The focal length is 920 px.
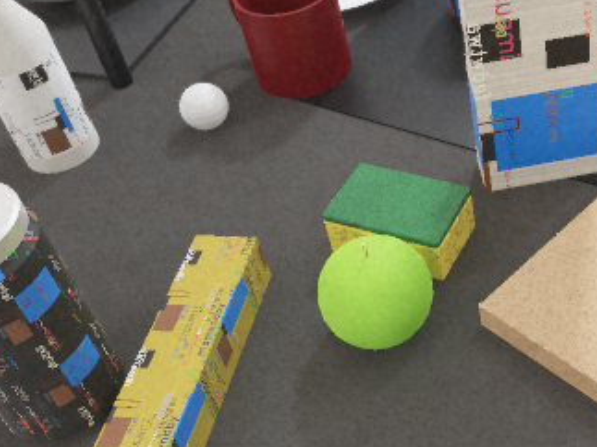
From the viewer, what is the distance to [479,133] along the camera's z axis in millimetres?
616

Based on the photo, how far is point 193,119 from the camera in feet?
2.49

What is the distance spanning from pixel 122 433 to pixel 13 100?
1.014 ft

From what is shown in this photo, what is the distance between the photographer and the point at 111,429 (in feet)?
1.76

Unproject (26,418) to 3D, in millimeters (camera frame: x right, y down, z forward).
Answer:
(-150, 110, 567)

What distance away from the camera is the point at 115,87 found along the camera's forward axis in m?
0.85

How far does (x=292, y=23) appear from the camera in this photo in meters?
0.73

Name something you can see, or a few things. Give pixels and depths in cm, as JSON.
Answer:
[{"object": "sponge", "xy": [403, 213], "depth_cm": 60.7}]

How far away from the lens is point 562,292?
54.8cm

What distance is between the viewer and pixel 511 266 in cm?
60.2

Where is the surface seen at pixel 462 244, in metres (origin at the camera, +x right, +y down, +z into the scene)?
(0.112, 0.015, 0.621)

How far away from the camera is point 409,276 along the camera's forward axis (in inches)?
21.38
